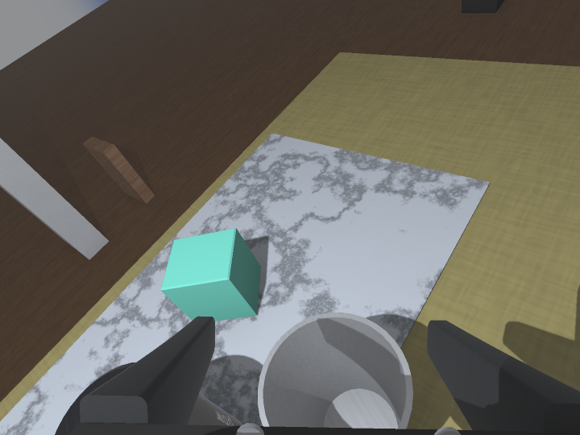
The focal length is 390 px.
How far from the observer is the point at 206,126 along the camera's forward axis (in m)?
1.86

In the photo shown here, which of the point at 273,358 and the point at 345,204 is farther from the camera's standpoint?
the point at 345,204

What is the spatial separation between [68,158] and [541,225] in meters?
2.28

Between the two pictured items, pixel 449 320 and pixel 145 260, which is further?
pixel 145 260

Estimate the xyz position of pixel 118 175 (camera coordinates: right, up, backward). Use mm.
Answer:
(-667, 165, -1517)

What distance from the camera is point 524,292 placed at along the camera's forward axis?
0.935 ft

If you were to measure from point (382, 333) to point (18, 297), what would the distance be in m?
1.67

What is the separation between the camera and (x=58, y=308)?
1361mm

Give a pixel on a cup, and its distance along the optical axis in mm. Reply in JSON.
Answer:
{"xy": [336, 376], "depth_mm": 257}

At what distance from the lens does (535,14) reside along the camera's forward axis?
1.65m

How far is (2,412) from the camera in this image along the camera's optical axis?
355mm

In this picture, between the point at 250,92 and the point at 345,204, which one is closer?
the point at 345,204

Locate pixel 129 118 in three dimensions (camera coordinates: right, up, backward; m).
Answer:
(-0.900, 0.557, -2.181)

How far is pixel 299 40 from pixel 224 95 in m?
0.55

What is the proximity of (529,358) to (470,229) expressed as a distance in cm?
11.2

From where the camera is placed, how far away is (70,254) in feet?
5.06

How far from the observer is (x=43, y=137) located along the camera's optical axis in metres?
2.36

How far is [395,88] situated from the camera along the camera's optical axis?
49.6 cm

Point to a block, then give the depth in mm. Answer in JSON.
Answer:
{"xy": [213, 276], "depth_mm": 298}
